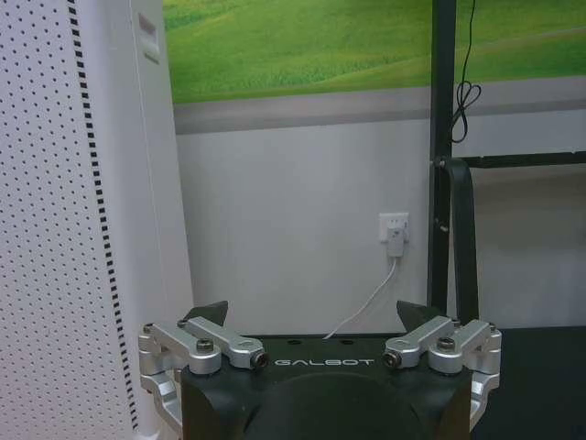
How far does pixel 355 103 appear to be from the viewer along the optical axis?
980 mm

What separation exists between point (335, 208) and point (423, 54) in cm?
46.9

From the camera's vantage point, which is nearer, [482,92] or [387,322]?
[482,92]

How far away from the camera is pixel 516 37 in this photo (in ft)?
3.019

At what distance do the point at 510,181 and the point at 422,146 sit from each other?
26.4cm

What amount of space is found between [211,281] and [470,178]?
0.771 meters

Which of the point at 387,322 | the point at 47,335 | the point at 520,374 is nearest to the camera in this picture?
the point at 47,335

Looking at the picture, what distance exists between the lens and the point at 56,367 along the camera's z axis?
600 millimetres

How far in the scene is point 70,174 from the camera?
1.747ft

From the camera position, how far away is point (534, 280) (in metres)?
1.046

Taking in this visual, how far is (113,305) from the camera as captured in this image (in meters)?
0.576

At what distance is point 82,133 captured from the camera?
52.0 cm

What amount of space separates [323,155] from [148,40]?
1.695 feet

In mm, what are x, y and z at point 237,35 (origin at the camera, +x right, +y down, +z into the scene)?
(-152, -512, 964)

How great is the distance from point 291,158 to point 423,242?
451mm

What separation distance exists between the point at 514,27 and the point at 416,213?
1.746 ft

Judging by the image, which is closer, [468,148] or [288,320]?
[468,148]

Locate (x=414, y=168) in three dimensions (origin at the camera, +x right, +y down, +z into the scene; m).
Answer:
(0.334, -0.161, 1.004)

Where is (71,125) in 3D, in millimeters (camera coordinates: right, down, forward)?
(-321, -146, 518)

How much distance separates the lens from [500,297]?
106.3 centimetres

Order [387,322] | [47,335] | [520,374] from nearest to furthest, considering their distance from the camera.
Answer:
[47,335], [520,374], [387,322]

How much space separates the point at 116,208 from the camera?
555mm

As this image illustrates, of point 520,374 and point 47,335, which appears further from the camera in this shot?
point 520,374
